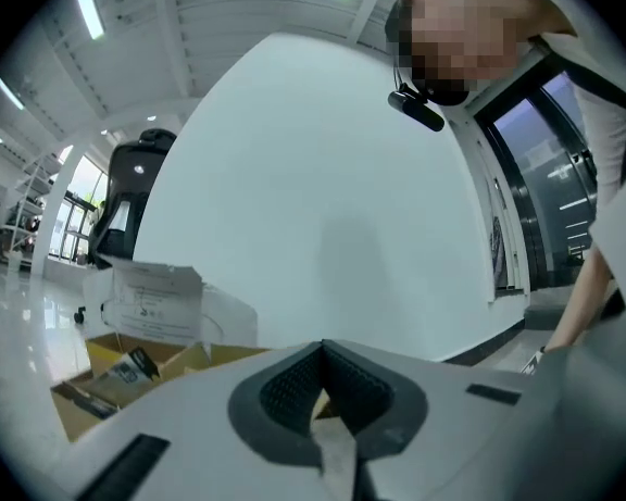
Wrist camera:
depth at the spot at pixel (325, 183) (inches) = 19.6
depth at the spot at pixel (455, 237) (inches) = 22.3
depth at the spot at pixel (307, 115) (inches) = 21.8
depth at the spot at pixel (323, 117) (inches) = 21.9
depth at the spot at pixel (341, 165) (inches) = 20.5
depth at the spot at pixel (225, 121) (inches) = 21.0
